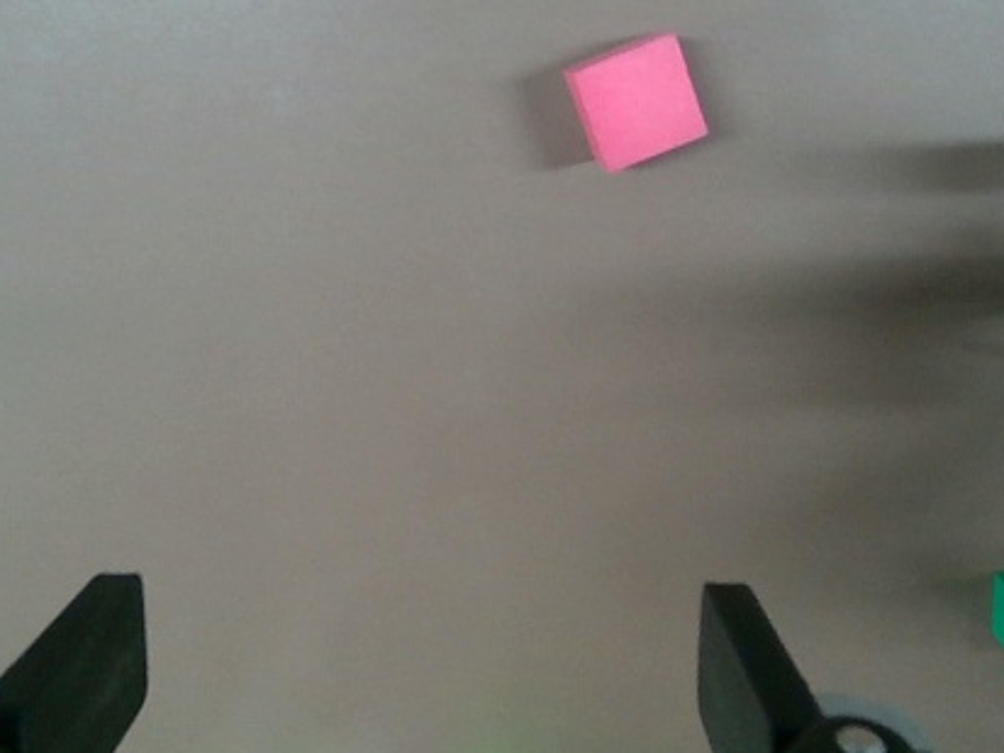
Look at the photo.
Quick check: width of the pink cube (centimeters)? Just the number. 6.2
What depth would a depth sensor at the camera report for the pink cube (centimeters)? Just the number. 51.8
